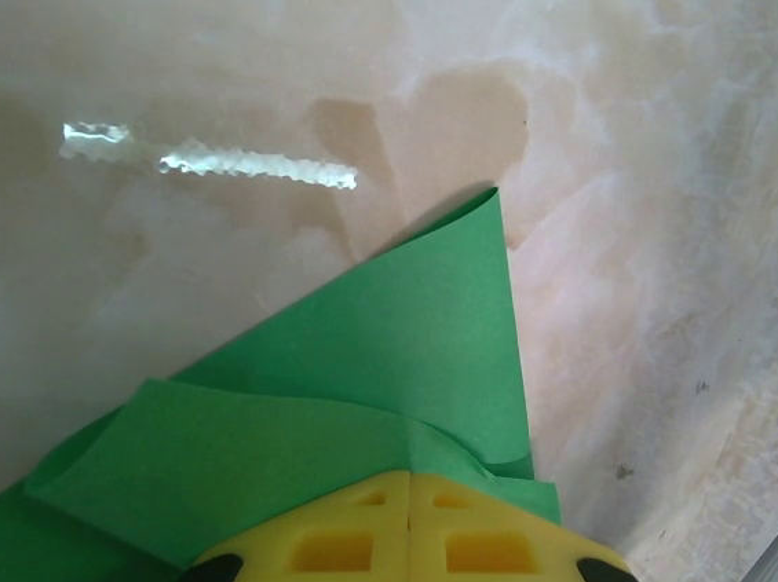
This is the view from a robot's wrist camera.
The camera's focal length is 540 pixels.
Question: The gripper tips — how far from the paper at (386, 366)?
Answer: Something like 3 centimetres.

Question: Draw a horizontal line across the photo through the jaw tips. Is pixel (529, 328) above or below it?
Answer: In the photo, pixel (529, 328) is above the jaw tips.

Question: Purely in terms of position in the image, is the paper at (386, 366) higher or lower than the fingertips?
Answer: The paper at (386, 366) is higher in the image.

